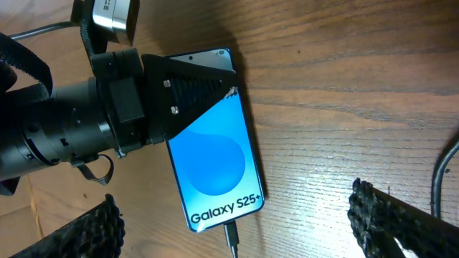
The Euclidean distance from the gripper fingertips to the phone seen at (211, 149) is 11.4 cm.
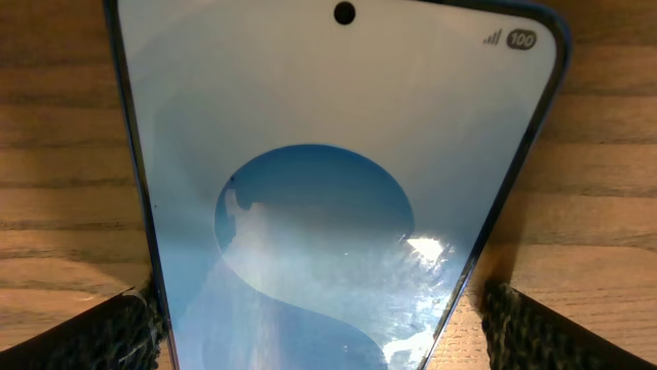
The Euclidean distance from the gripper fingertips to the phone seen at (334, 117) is 5.8 cm.
